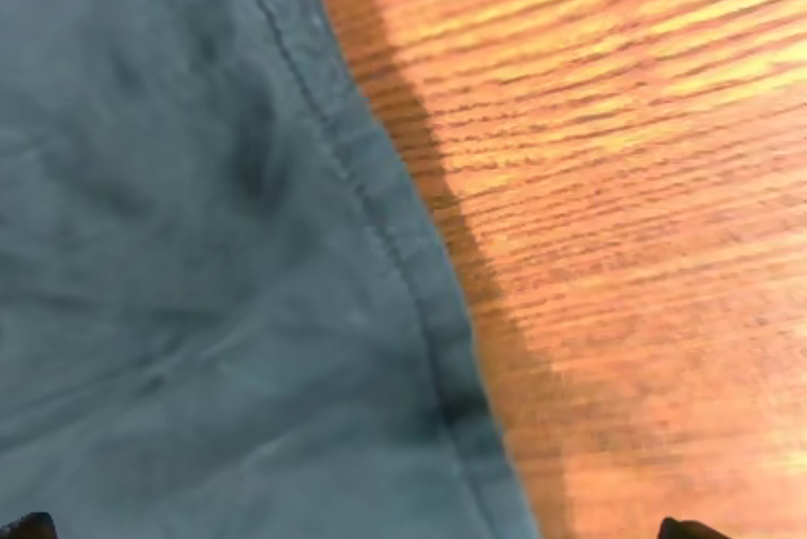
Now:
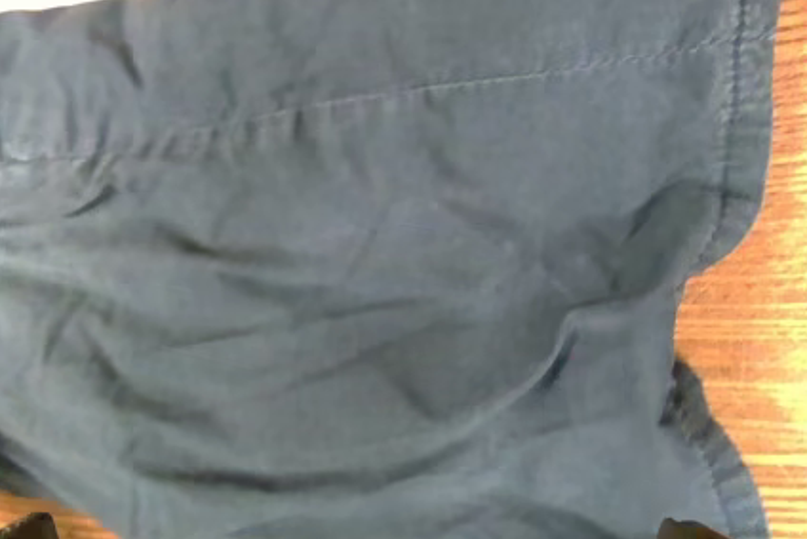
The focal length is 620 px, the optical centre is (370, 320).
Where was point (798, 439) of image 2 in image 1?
out of view
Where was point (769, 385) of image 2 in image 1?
out of view
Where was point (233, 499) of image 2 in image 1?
out of view
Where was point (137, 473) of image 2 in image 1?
out of view
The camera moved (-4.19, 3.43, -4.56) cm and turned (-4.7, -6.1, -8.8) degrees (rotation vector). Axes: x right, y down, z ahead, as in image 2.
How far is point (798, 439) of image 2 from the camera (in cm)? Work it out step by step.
Same point in image 1: out of view, so can't triangulate
Estimated depth ≈ 19.1 cm
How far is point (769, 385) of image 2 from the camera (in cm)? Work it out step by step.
Same point in image 1: out of view, so can't triangulate
Estimated depth ≈ 19.0 cm
